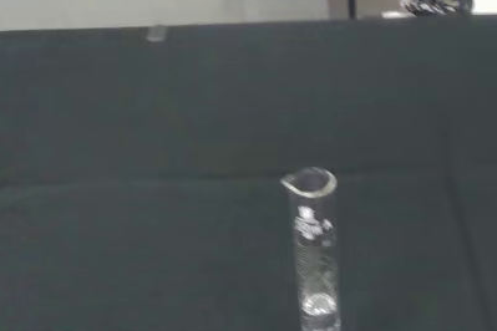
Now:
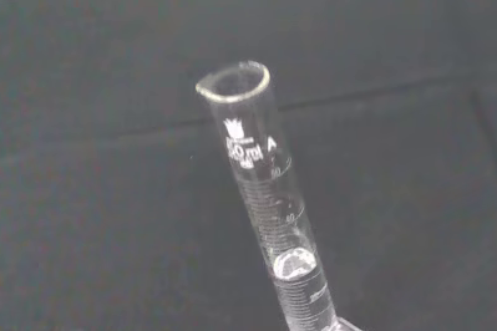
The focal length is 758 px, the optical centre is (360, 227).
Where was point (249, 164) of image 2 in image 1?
[310, 236]
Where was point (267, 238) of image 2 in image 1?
[305, 284]
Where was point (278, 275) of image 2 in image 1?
[306, 311]
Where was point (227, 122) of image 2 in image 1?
[300, 207]
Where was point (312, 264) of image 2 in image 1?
[333, 307]
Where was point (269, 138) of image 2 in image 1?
[326, 220]
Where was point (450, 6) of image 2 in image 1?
[435, 104]
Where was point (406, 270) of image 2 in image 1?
[389, 316]
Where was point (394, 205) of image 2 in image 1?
[381, 264]
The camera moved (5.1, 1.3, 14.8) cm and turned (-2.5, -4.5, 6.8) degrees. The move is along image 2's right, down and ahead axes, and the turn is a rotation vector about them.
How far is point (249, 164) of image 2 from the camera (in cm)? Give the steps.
Match in image 1: (310, 236)
Lens distortion: small
Without the rotation = (310, 236) rotated by (2.5, 4.5, -6.8) degrees = (369, 205)
Disparity in x = 369 - 249 = 120 px
Pixels from centre = 369 - 360 = 9 px
Depth = (focal length · move right - pixels from centre · move ahead) / disparity = (758 · 5.1 - 9 · 14.8) / 120 = (3865.8 - 133.2) / 120 = 3732.6 / 120 = 31.1 cm
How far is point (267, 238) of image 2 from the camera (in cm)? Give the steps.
Match in image 1: (305, 284)
Lens distortion: small
Without the rotation = (305, 284) rotated by (2.5, 4.5, -6.8) degrees = (370, 253)
Disparity in x = 370 - 267 = 103 px
Pixels from centre = 370 - 360 = 10 px
Depth = (focal length · move right - pixels from centre · move ahead) / disparity = (758 · 5.1 - 10 · 14.8) / 103 = (3865.8 - 148) / 103 = 3717.8 / 103 = 36.1 cm
